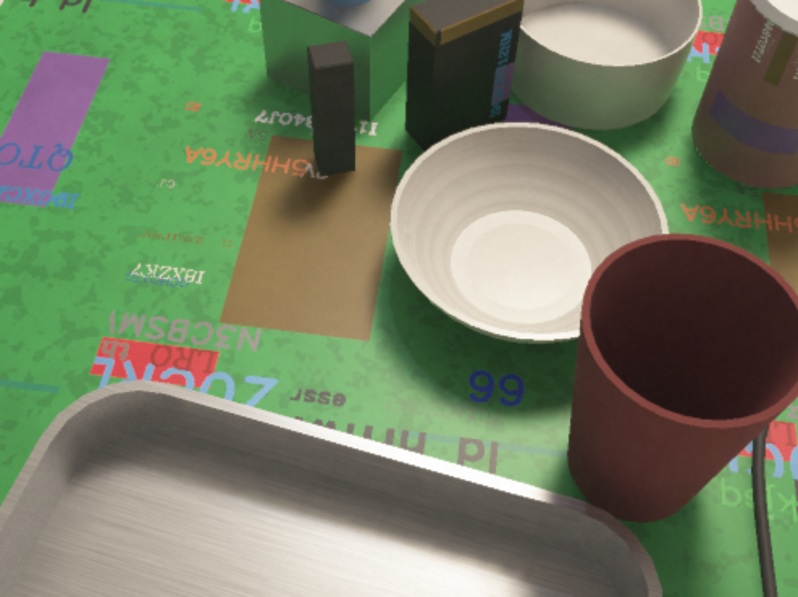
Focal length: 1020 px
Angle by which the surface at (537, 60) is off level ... 89°
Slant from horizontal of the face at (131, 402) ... 90°
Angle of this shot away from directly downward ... 35°
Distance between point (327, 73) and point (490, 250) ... 121 mm
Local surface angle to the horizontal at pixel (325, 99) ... 89°
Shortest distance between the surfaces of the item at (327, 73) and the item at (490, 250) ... 40 mm
